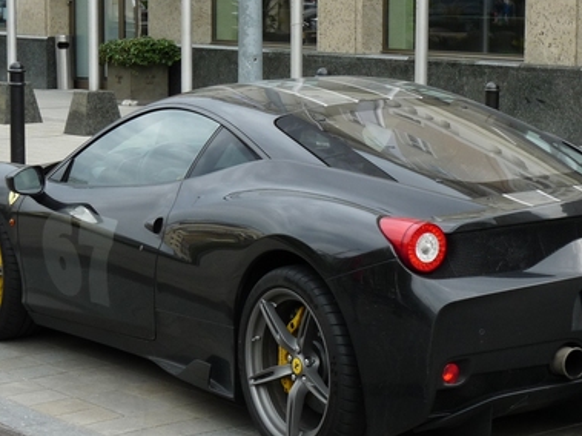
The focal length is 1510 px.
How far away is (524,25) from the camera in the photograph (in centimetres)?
1760

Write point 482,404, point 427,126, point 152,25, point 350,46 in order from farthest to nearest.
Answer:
point 152,25, point 350,46, point 427,126, point 482,404

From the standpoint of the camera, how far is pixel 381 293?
5.03 metres

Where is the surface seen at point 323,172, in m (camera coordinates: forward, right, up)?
(5.59, 0.12, 0.17)

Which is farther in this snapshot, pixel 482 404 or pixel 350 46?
pixel 350 46

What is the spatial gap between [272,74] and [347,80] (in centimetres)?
1425

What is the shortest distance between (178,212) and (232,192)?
0.32 m

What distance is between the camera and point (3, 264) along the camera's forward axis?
7214 millimetres

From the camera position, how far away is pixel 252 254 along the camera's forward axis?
5556mm

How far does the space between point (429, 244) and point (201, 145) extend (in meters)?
1.55

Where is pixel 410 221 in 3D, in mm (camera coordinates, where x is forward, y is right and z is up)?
(5037, 399, -13)

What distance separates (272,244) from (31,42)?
2154 cm

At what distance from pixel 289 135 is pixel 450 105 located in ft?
3.17

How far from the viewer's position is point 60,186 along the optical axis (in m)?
6.98

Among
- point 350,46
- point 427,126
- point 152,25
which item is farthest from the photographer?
point 152,25

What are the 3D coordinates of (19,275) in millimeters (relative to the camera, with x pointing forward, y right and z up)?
(7191, -1276, -271)

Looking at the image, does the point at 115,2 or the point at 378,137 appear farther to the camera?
the point at 115,2

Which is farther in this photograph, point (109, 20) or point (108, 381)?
point (109, 20)

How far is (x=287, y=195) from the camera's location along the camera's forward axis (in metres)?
5.57

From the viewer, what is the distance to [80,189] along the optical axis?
269 inches

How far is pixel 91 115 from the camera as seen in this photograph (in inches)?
705

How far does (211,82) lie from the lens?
22313 millimetres

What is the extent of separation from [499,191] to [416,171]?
321mm
